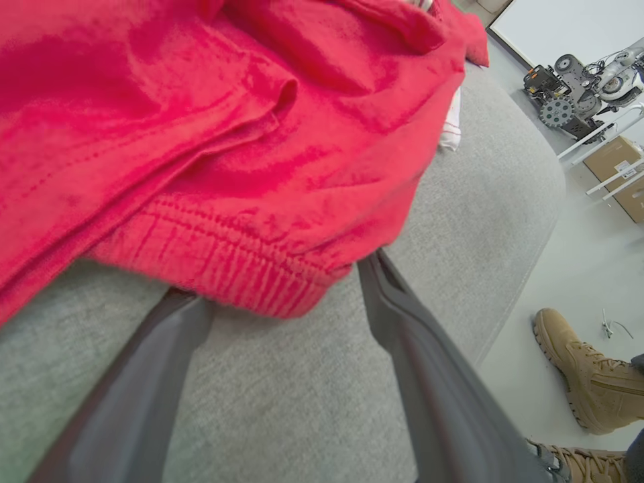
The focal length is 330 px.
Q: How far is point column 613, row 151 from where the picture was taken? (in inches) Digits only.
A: 87.1
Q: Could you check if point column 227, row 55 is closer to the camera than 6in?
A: Yes
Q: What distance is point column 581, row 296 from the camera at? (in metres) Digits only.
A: 1.127
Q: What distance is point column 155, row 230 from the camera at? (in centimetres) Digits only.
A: 7.5
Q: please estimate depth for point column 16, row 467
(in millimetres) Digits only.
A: 55
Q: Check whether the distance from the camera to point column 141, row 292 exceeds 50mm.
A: Yes
